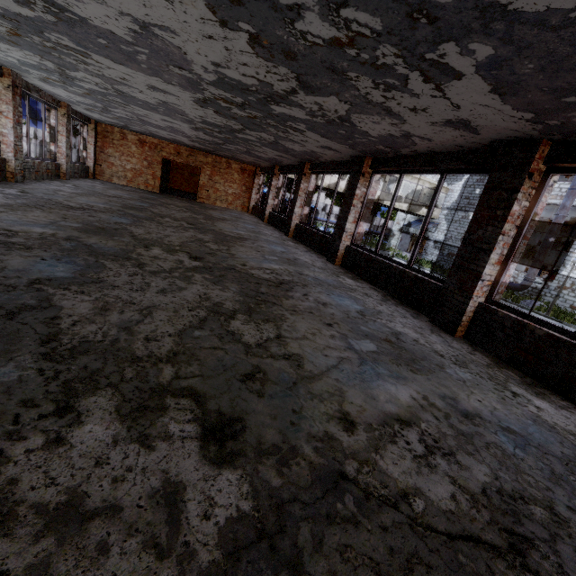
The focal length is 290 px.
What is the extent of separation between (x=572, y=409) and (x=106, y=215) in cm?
1003

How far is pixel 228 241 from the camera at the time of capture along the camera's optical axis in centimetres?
843

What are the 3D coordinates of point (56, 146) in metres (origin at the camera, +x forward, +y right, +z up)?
(12.67, -10.20, 6.24)

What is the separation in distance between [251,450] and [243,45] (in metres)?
4.44

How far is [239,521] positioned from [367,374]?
6.54 ft

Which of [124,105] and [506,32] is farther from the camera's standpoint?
[124,105]

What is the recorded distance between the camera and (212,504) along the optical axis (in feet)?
4.84

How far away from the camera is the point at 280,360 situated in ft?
9.64

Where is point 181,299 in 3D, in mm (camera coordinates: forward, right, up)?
(3787, -1402, -148)

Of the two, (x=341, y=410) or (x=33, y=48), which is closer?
(x=341, y=410)

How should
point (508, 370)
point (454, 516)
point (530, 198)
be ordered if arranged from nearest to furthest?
point (454, 516)
point (508, 370)
point (530, 198)

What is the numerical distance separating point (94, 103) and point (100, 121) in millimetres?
7304

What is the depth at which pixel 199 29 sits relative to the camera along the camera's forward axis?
11.4 feet

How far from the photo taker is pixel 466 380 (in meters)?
3.53

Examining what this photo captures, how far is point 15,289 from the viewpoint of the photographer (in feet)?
9.92

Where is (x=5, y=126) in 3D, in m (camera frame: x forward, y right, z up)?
(8.77, -8.60, 4.92)

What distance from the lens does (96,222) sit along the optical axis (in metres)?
6.75

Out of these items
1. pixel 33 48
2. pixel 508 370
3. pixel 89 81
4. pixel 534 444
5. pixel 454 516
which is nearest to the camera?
pixel 454 516

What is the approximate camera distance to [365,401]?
2.62m

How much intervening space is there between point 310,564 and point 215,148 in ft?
56.7

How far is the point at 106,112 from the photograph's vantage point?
39.8 ft

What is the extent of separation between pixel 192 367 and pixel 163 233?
19.0 ft

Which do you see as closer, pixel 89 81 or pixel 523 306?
pixel 89 81
